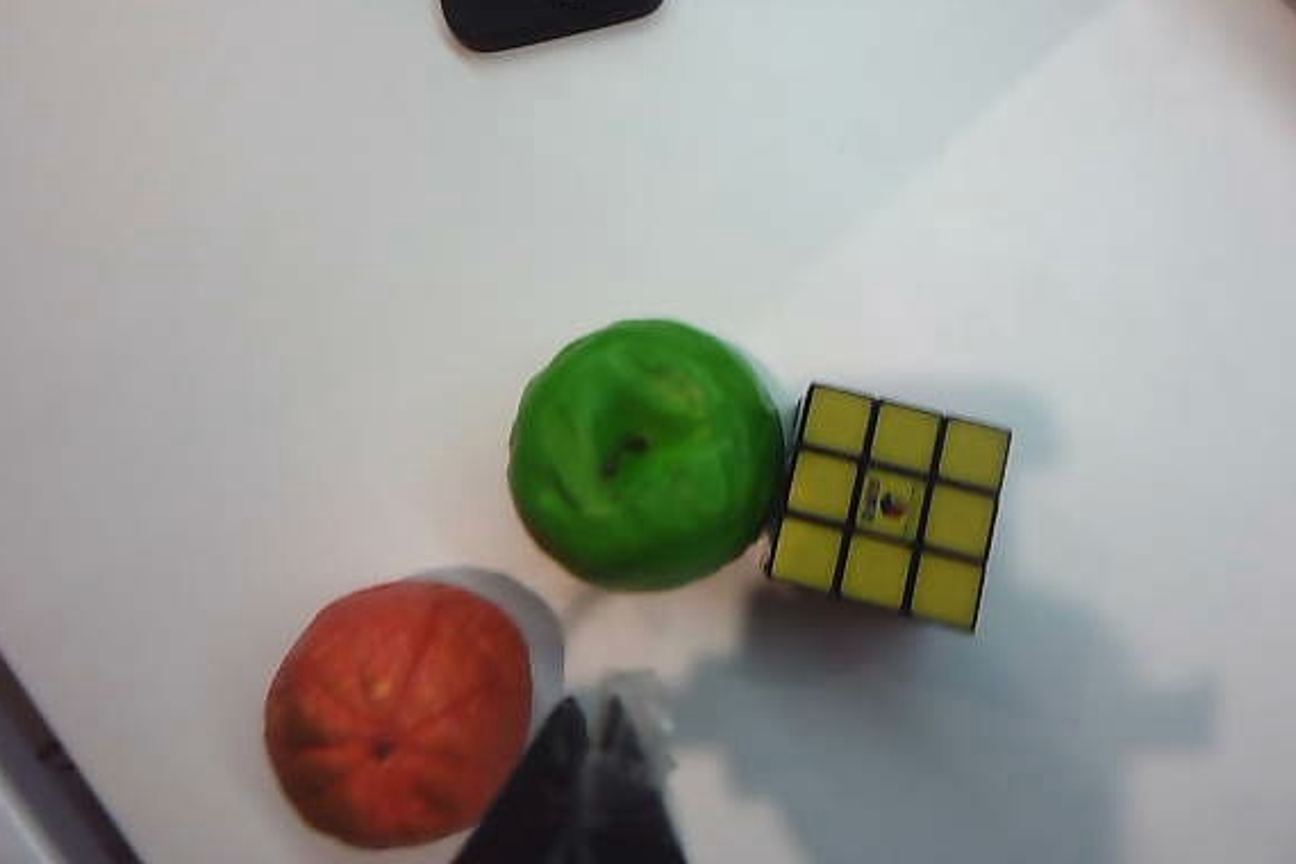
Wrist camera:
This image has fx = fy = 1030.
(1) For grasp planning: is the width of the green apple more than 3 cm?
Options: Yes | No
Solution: Yes
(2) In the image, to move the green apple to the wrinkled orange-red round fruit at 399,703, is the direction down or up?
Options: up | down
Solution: down
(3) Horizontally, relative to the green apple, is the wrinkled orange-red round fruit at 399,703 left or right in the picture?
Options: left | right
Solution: left
